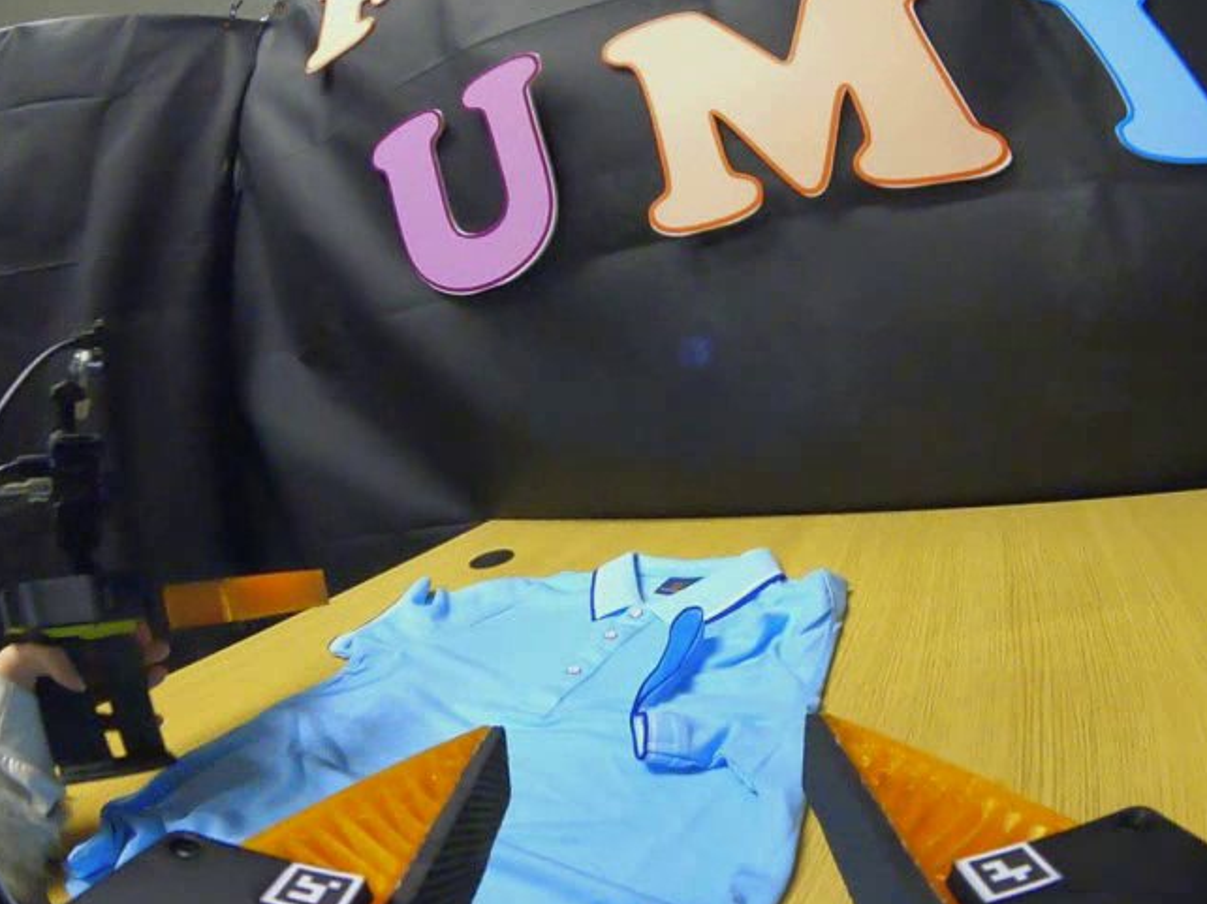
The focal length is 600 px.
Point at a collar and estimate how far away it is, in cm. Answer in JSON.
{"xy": [730, 576], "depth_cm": 49.7}
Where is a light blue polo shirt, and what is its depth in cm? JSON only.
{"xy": [638, 666], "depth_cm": 38.5}
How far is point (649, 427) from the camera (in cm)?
67.5
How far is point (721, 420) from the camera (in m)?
0.637
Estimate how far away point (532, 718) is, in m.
0.348
